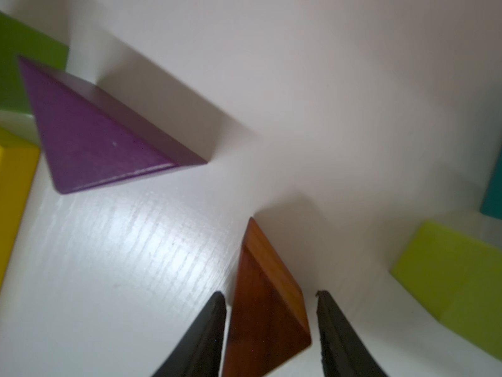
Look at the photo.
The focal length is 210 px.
Looking at the image, does the lime cube at (473, 293) sit to the right of the end effector?
yes
Say whether I should move up or down, in my camera's view, to point at the lime cube at (473, 293).
It has to go up to point at the lime cube at (473, 293).
fingertips—the brown wedge at (265, 310) distance in mm?
It measures 23 mm.
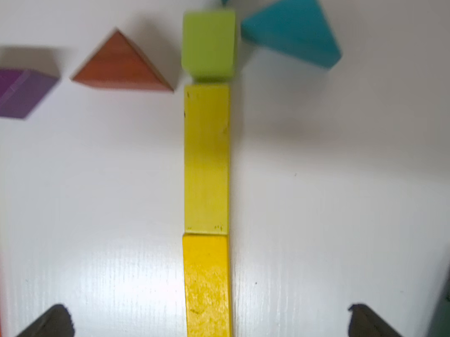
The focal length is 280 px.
Looking at the image, does the brown wedge sit to the right of the end effector?
no
Say whether I should move up or down, in my camera's view, to point at the brown wedge.
It has to go up to point at the brown wedge.
fingertips—the lime cube distance in mm?
It measures 137 mm.
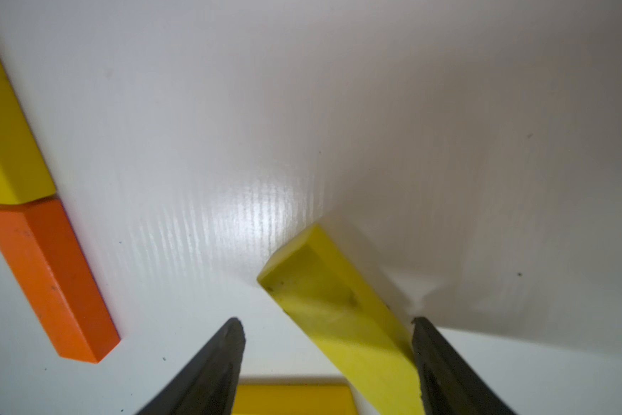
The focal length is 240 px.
Say whether I should move up or down, in my camera's view, to point at the loose yellow bar at (331, 306).
It has to go up to point at the loose yellow bar at (331, 306).
